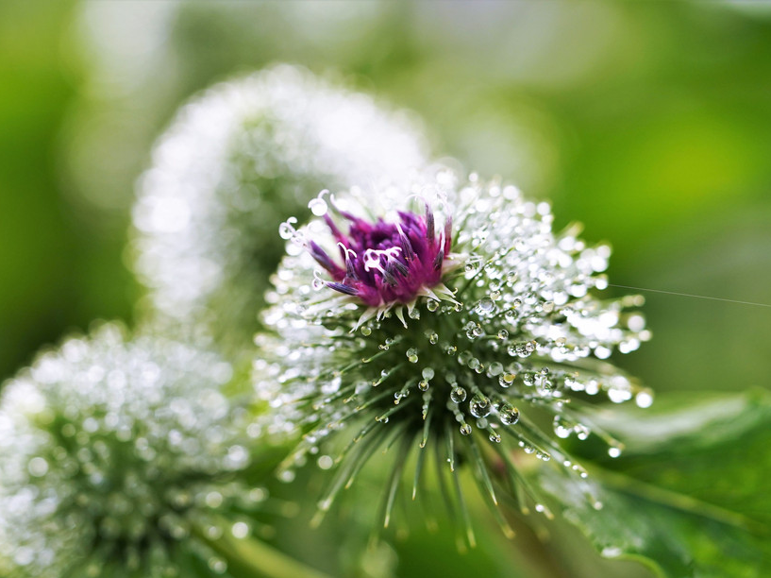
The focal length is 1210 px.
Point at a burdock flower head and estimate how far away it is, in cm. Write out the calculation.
Location: (441, 338)
Endpoints: (264, 324), (637, 347)
Span in the image = √((637 − 264)² + (347 − 324)²) = 374 px
Real span ≈ 3.1 cm
Distance = focal length × real span / span in the image = 1210 × 3.1 / 374 = 10.0 cm
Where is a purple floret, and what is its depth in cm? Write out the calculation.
Location: (386, 257)
Endpoints: (318, 263), (449, 249)
Span in the image = √((449 − 318)² + (263 − 249)²) = 132 px
Real span ≈ 1.1 cm
Distance = focal length × real span / span in the image = 1210 × 1.1 / 132 = 10.1 cm
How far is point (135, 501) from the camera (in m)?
0.12
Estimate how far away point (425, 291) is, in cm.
9.6
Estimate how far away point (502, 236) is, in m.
0.10
